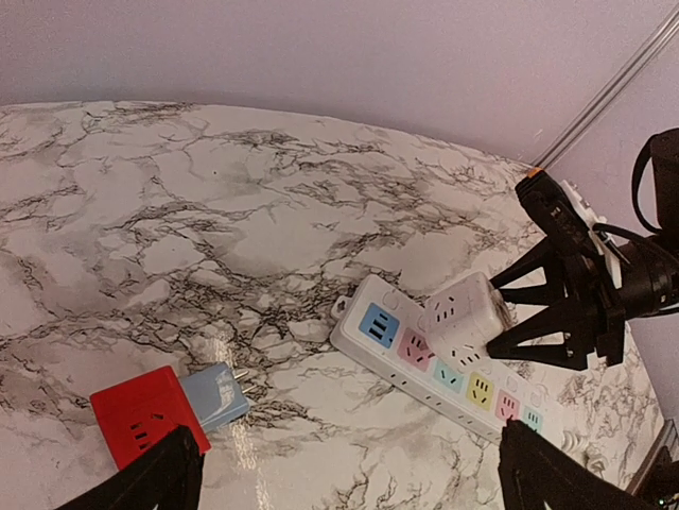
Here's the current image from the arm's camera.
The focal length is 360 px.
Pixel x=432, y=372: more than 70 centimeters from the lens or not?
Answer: No.
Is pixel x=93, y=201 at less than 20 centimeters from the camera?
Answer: No.
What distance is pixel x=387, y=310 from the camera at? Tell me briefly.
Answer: Somewhere near 33.1 centimeters.
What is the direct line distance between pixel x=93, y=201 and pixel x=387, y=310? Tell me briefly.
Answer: Looks like 30.9 centimeters.
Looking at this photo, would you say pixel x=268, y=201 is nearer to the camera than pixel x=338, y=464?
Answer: No.
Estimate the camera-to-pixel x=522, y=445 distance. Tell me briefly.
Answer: Its depth is about 7.8 centimeters.
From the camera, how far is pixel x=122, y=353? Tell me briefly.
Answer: The camera is 23.8 centimeters from pixel x=122, y=353.
